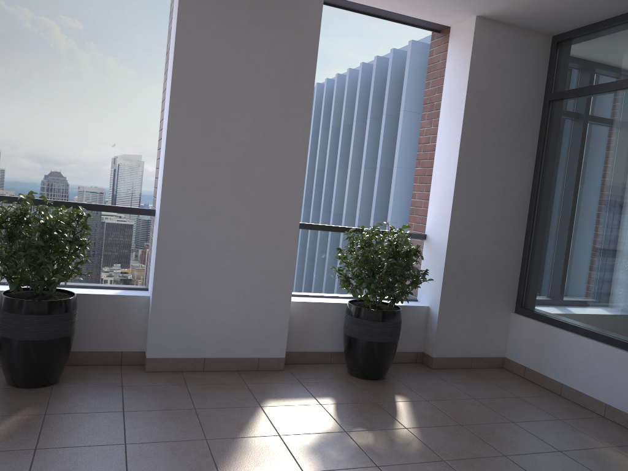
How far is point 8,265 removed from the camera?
10.6 ft

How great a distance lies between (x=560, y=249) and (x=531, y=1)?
1913 mm

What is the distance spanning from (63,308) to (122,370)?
0.71m

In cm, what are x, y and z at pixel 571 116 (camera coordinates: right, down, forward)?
(208, -96, 441)

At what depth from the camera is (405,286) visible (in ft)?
12.7

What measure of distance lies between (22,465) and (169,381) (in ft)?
4.09

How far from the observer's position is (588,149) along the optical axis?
4223 millimetres

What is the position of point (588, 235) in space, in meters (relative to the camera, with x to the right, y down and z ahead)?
(2.10, 0.00, 4.16)

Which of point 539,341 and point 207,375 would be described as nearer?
point 207,375

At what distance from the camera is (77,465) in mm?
2449

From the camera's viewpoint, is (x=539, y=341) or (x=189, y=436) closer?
(x=189, y=436)

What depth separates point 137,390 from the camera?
3.40m

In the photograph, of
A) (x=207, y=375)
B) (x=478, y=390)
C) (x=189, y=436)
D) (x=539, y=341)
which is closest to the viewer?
(x=189, y=436)

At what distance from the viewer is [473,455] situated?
9.85ft

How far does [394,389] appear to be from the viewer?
3936 millimetres

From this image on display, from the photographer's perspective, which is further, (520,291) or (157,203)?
(520,291)

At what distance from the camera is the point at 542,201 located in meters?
4.63

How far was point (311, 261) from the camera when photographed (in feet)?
14.6

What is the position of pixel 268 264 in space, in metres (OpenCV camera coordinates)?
(-0.33, 0.21, 3.96)

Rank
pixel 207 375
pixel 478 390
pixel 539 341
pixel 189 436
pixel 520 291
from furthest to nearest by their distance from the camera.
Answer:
pixel 520 291 → pixel 539 341 → pixel 478 390 → pixel 207 375 → pixel 189 436

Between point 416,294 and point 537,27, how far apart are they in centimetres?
244

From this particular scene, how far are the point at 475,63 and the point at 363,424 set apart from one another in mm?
2947

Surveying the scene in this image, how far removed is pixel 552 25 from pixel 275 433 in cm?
377
